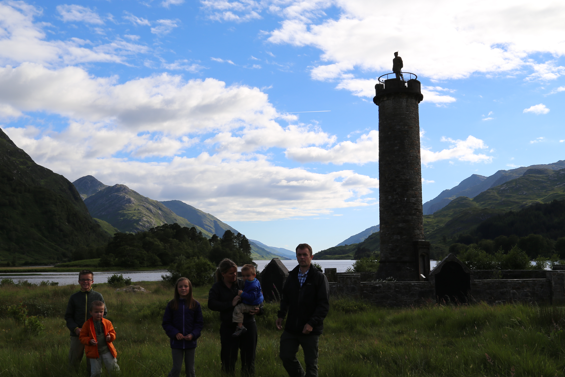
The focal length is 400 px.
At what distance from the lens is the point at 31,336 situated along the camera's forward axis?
36.2 feet

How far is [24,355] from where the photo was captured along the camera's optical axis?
7123mm

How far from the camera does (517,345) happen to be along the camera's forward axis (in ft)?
24.3

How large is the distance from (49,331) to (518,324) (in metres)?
12.8

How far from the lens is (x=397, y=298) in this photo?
15740 mm

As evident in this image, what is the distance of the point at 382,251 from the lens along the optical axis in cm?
2305

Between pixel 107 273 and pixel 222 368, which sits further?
pixel 107 273

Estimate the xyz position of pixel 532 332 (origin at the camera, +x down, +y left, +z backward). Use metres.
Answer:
(2.88, -5.01, -7.99)

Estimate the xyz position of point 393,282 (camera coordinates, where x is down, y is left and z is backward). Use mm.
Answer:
(3713, -4364, -15784)

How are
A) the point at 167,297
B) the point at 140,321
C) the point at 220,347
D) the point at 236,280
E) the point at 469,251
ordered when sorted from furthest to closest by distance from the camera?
the point at 469,251 > the point at 167,297 > the point at 140,321 > the point at 220,347 > the point at 236,280

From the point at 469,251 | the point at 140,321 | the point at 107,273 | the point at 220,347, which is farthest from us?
the point at 107,273

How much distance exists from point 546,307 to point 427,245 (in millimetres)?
13024

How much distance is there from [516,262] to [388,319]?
15696 millimetres

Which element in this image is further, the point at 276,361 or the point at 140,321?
the point at 140,321

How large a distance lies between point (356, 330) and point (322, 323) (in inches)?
257

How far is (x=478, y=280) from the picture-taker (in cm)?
1616

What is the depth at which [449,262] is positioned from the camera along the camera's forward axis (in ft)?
54.2

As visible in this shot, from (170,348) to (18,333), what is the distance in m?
5.71

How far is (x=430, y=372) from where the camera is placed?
661 centimetres

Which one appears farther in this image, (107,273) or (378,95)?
(107,273)

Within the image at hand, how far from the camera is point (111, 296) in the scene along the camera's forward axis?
2065 centimetres

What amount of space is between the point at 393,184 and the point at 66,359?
19.1 meters

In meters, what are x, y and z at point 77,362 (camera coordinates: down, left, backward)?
(2.70, 3.18, -6.22)
